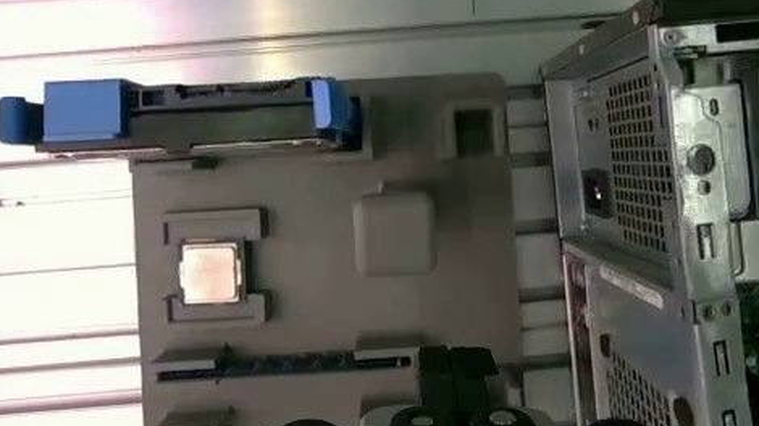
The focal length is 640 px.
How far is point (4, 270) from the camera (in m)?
0.372
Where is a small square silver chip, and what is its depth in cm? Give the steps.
Location: (210, 263)
Endpoints: (180, 273), (241, 273)
Size in pixels = 241 - 180 = 61 px
Actual size ≈ 3.4 cm
Depth = focal length · actual size / size in pixels = 640 · 3.4 / 61 = 35.7 cm
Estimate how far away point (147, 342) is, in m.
0.362
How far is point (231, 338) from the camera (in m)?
0.362
